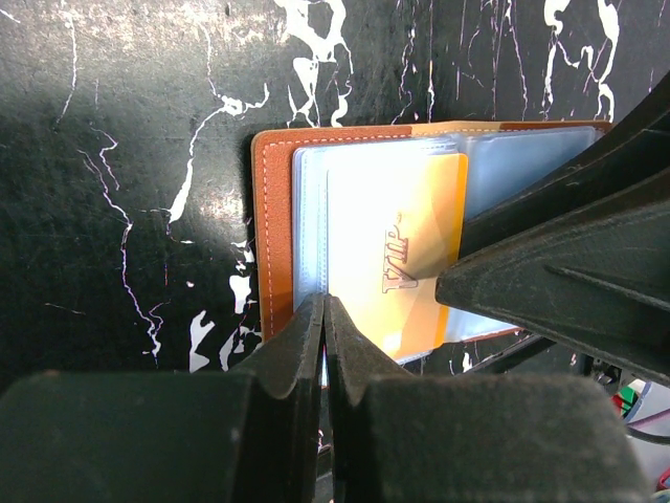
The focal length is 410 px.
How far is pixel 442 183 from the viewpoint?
0.483 feet

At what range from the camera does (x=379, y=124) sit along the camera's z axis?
0.152 metres

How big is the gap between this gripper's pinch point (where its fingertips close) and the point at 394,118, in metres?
0.075

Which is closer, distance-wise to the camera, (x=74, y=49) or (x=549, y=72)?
(x=74, y=49)

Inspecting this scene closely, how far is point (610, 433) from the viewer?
3.2 centimetres

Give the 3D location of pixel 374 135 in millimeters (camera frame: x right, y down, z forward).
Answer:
(16, -40, 139)

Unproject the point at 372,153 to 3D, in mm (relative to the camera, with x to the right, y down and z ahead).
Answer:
(15, -33, 135)

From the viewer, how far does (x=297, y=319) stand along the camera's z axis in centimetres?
11.5

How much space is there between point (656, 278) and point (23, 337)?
18.4 centimetres

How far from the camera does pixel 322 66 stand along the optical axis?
5.28 inches

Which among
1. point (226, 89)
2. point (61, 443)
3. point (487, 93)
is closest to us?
point (61, 443)

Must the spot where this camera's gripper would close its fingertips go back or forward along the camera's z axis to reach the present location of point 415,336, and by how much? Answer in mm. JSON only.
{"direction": "forward", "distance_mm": 20}

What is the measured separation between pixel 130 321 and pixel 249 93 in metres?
0.079

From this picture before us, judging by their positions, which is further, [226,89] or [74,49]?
[226,89]

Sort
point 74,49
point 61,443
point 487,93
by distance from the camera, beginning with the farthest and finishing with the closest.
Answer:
point 487,93
point 74,49
point 61,443

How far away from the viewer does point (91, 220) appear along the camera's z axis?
11.3 centimetres

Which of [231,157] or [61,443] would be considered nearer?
[61,443]

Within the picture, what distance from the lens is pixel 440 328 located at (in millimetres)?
172

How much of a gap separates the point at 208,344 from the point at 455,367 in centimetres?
14.0

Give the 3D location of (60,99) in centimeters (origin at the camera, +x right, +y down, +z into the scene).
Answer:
(-6.7, -3.9, 10.1)

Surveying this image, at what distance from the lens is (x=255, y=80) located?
0.408ft

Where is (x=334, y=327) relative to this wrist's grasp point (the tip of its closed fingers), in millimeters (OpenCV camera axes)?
(4, 1, -42)

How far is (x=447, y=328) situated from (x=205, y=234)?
0.349ft

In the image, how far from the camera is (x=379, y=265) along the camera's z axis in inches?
5.93

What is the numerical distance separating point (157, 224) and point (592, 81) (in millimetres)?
224

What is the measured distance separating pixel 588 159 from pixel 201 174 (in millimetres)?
132

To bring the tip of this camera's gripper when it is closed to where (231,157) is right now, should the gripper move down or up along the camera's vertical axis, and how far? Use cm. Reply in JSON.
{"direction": "up", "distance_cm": 4.8}
